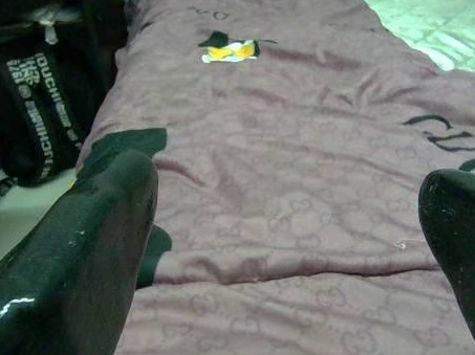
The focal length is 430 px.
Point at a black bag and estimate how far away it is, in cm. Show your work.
Location: (43, 92)
Endpoints: (39, 184), (43, 33)
Span in pixels = sqrt((43 - 39)^2 + (184 - 33)^2) = 151 px
Actual span ≈ 37.5 cm
Distance from the camera = focal length * actual span / span in pixels = 430 * 37.5 / 151 = 106.8 cm
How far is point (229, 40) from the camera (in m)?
0.675
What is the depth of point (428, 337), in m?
0.196
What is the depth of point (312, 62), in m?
0.548
